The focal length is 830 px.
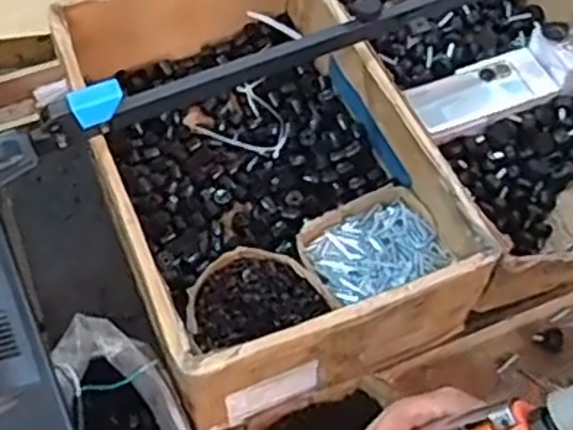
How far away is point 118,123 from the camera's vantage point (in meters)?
1.084

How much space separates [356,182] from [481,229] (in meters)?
0.225

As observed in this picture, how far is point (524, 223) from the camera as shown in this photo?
1.053m

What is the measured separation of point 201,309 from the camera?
0.919 metres

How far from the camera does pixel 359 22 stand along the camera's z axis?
94.1 centimetres

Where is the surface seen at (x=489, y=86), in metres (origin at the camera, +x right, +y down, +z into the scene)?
(0.280, -0.179, 1.146)

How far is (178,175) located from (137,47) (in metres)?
0.189

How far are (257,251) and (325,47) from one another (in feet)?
0.868

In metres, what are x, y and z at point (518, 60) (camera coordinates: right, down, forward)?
(0.317, -0.213, 1.133)

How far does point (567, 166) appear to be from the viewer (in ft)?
3.541

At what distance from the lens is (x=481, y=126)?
3.527 feet

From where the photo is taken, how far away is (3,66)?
210.1 cm

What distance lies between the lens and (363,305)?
797 millimetres

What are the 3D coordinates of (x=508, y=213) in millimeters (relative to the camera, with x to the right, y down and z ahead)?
(277, -4, 1052)

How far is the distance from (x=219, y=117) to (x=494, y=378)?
19.06 inches

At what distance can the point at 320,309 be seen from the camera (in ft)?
3.026

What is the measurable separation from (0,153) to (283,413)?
1.336 ft
